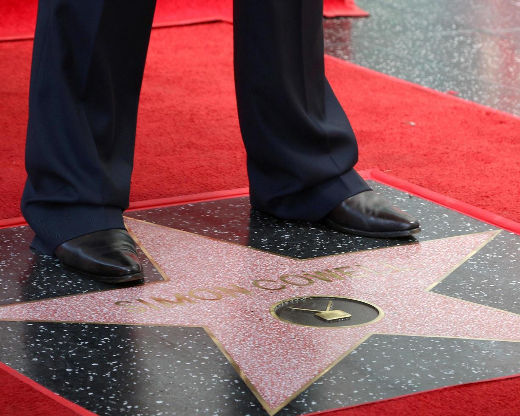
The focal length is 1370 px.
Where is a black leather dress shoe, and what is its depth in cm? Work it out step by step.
Pixel: (372, 217)
Endpoints: (329, 212), (418, 225)
Size in the image = sqrt((418 - 329)**2 + (225 - 212)**2) = 90 px
True size ~ 15.1 cm
Distance from the camera = focal length * true size / size in the image = 1370 * 15.1 / 90 = 229.9 cm
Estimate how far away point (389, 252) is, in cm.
222.0
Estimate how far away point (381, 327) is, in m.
1.956
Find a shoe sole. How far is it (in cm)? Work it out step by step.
Pixel: (372, 233)
Endpoints: (327, 224), (420, 231)
Size in the image = sqrt((420 - 327)**2 + (231 - 224)**2) = 93 px
True size ~ 15.4 cm
Distance from the camera = focal length * true size / size in the image = 1370 * 15.4 / 93 = 226.9 cm
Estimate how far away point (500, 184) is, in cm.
256.1
